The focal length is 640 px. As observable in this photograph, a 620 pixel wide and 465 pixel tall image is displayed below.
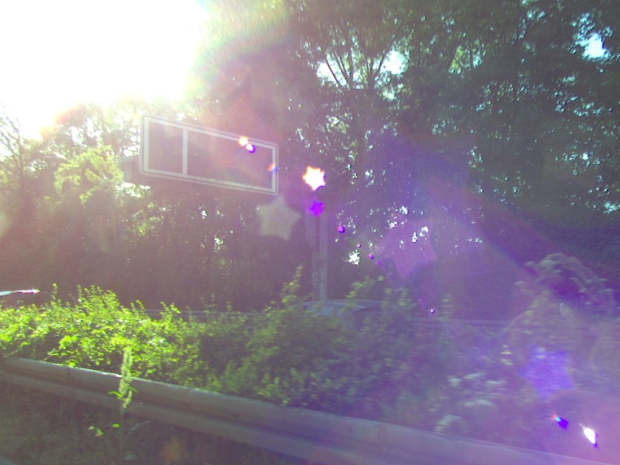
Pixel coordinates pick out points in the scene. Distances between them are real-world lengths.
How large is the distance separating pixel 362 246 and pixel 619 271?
1218cm

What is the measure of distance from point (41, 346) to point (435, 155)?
18.4 meters

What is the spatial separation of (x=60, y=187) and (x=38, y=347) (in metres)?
49.0

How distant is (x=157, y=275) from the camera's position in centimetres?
4578

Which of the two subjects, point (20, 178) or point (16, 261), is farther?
point (20, 178)

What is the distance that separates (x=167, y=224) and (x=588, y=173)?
28.5 m

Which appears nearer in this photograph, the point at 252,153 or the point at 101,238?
the point at 252,153

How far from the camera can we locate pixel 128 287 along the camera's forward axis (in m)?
41.8

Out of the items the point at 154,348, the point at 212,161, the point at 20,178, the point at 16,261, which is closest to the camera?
the point at 154,348

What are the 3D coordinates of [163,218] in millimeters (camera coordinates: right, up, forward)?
(-9115, 790, 42386)

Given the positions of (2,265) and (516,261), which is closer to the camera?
(516,261)

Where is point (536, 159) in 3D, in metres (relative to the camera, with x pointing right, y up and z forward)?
(8.71, 2.77, 23.84)

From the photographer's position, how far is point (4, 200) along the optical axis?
65399 mm

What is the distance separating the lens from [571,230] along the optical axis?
19788 mm

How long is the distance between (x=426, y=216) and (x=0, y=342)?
17172mm

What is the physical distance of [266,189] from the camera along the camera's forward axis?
81.6ft

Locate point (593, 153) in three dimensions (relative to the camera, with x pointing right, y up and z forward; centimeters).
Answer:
(1199, 329, 2598)

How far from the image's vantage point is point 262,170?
25122 millimetres

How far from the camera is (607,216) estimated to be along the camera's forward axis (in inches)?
757

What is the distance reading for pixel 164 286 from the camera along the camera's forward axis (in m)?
39.2

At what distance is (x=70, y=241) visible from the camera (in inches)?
2034

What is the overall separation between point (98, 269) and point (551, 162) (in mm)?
31074

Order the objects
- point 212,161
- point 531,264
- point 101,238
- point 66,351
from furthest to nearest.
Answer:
point 101,238
point 212,161
point 531,264
point 66,351
